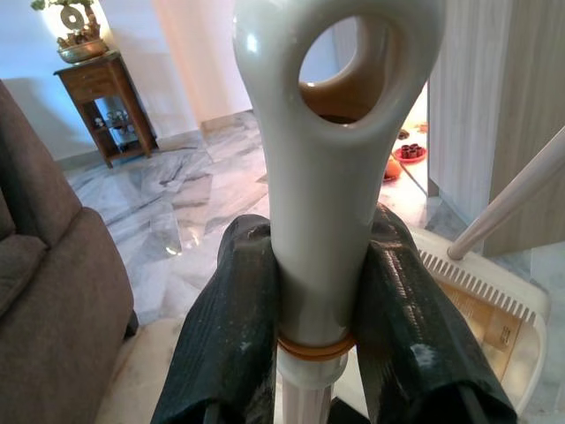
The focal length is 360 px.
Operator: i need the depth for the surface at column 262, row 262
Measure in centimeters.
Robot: It's 7.1 cm away.
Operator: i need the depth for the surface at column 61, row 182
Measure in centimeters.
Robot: It's 92.4 cm away.
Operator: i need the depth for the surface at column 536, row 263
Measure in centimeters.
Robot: It's 105.2 cm away.
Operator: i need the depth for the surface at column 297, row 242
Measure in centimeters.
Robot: It's 7.0 cm away.
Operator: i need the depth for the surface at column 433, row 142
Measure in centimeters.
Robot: It's 129.3 cm away.
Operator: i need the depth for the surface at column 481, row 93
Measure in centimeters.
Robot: It's 93.4 cm away.
